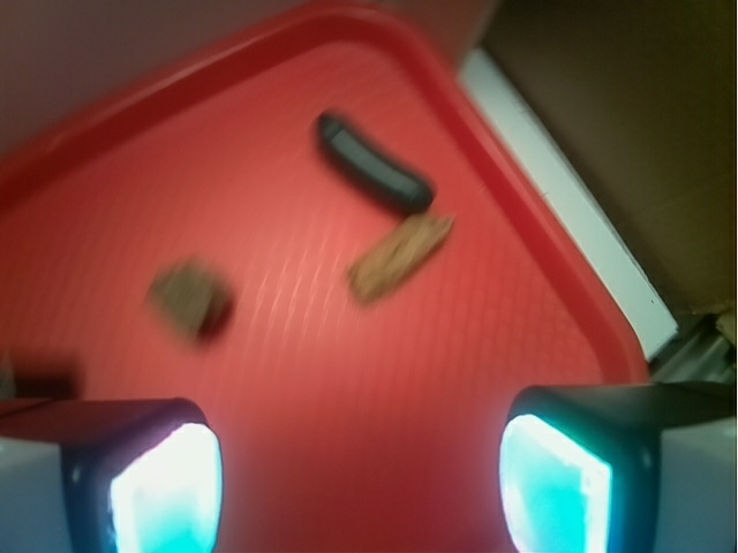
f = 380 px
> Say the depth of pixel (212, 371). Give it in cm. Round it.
Estimated at 18 cm.
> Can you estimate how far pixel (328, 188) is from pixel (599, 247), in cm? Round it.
My estimate is 16 cm.
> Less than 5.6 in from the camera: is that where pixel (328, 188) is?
No
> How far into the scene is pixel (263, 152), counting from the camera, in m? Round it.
0.21 m from the camera.
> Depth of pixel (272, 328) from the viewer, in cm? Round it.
I'd say 19 cm.
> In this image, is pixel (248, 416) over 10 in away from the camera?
No
